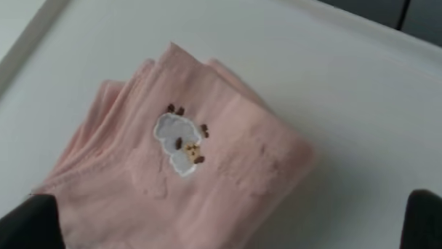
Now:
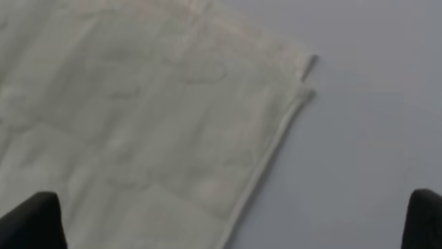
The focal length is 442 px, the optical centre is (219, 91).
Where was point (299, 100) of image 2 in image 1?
out of view
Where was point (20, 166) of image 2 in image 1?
out of view
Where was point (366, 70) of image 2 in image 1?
out of view
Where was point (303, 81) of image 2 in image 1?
out of view
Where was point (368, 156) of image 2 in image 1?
out of view
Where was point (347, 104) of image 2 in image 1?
out of view
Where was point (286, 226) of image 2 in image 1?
out of view
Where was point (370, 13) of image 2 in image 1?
out of view
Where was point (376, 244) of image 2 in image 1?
out of view
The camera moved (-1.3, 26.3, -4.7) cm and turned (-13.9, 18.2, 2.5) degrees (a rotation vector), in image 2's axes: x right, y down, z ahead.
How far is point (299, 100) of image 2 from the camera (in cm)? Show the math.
Same point in image 1: out of view, so can't triangulate
Depth by eye: about 28.9 cm
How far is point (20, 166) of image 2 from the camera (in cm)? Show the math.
Same point in image 1: out of view, so can't triangulate
Depth by eye: about 28.7 cm
